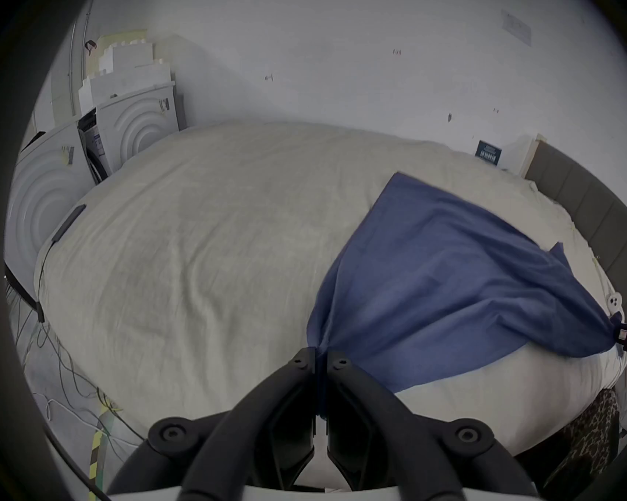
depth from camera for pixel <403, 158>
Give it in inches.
23.1in
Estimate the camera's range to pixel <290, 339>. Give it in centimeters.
18.8cm
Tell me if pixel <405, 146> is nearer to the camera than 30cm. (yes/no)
no
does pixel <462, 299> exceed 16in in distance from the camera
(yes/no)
no
